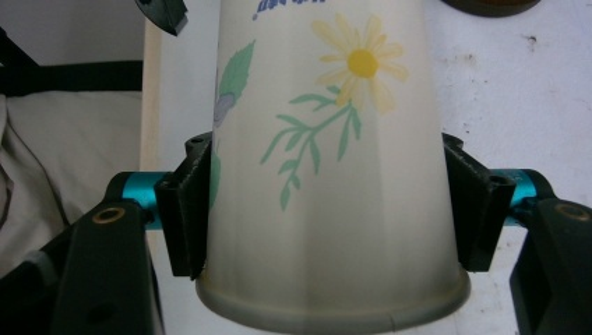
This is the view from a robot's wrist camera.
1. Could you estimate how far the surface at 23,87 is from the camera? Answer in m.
0.411 metres.
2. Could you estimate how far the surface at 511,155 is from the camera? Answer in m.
0.191 metres.
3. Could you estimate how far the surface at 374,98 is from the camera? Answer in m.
0.055 metres.
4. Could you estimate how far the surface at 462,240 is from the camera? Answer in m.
0.077 metres.
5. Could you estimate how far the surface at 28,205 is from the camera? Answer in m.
0.285 metres.
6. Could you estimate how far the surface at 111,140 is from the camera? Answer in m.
0.330 metres.
